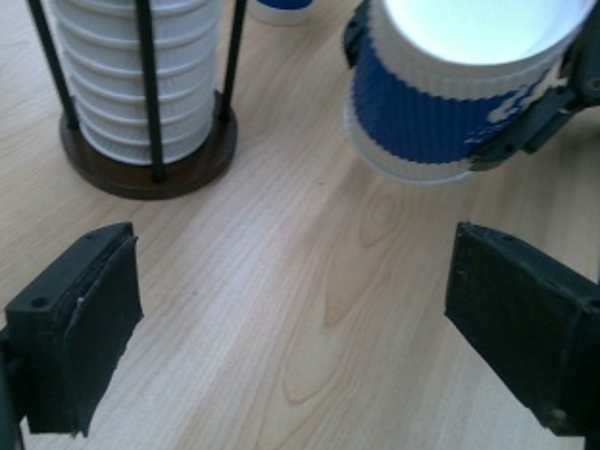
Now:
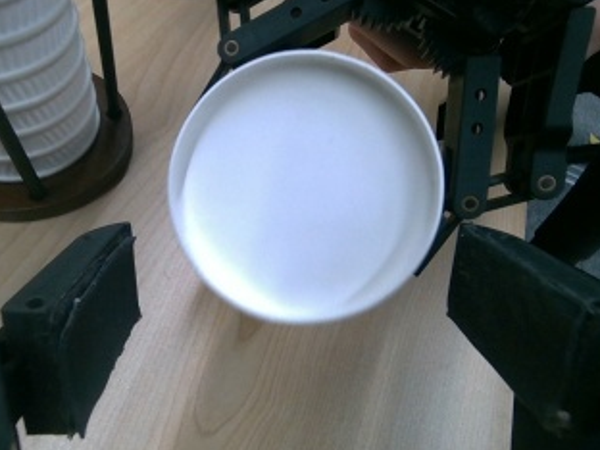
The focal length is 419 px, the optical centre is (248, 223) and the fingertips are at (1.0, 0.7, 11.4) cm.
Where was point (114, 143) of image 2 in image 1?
[222, 142]
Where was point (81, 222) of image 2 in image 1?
[190, 206]
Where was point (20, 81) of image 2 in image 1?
[172, 77]
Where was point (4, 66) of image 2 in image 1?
[165, 63]
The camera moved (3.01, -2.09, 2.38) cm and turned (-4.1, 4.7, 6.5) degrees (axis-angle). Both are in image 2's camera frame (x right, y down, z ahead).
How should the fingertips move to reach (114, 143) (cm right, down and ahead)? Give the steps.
In image 1: (222, 142)
Lens distortion: small
Corrected for the turn = (222, 142) rotated by (4.1, -4.7, -6.5) degrees = (176, 115)
Parallax in x = 176 - 114 = 62 px
Pixels from centre = 176 - 248 = -72 px
Depth = (focal length * move right - pixels from centre * move ahead) / parallax = (419 * 3.01 - (-72) * 2.38) / 62 = (1261.19 - (-171.36)) / 62 = 1432.55 / 62 = 23.1 cm
Right of the camera = (x - centre x) * depth / focal length = (114 - 248) * 23.1 / 419 = -7.4 cm
Down from the camera = (y - centre y) * depth / focal length = (143 - 223) * 23.1 / 419 = -4.4 cm
Offset = (right, down, depth) - fingertips = (-7.4, -4.4, 23.1) - (1.0, 0.7, 11.4) = (-8.4, -5.1, 11.7) cm
Would the fingertips close on that exact spot? no
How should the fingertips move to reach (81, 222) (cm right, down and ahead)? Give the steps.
In image 1: (190, 206)
Lens distortion: small
Corrected for the turn = (190, 206) rotated by (4.1, -4.7, -6.5) degrees = (151, 184)
Parallax in x = 151 - 81 = 70 px
Pixels from centre = 151 - 248 = -97 px
Depth = (focal length * move right - pixels from centre * move ahead) / parallax = (419 * 3.01 - (-97) * 2.38) / 70 = (1261.19 - (-230.86)) / 70 = 1492.05 / 70 = 21.3 cm
Right of the camera = (x - centre x) * depth / focal length = (81 - 248) * 21.3 / 419 = -8.5 cm
Down from the camera = (y - centre y) * depth / focal length = (222 - 223) * 21.3 / 419 = -0.1 cm
Offset = (right, down, depth) - fingertips = (-8.5, -0.1, 21.3) - (1.0, 0.7, 11.4) = (-9.5, -0.8, 9.9) cm
Would the fingertips close on that exact spot? no
